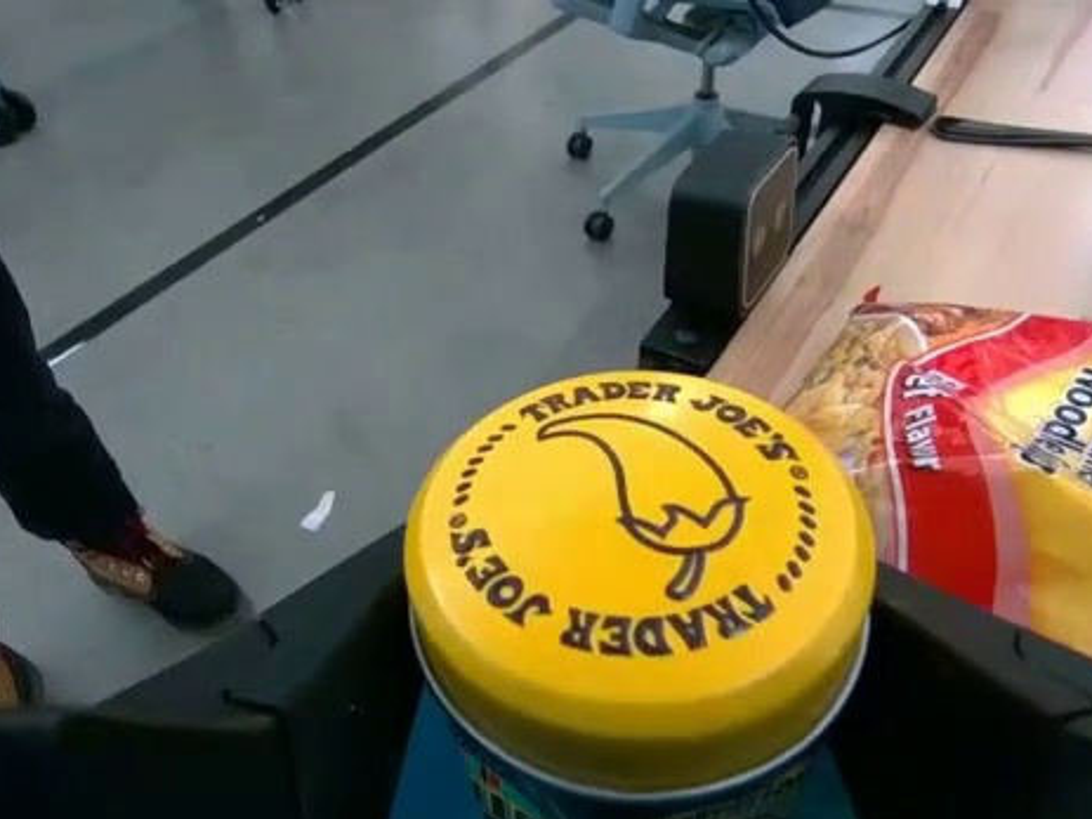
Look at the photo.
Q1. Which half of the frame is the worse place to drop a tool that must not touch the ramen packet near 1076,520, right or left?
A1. Right.

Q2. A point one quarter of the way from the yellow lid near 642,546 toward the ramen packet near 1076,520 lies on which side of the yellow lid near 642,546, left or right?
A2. Right.

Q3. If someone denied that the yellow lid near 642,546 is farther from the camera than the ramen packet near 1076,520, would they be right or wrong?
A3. Right.

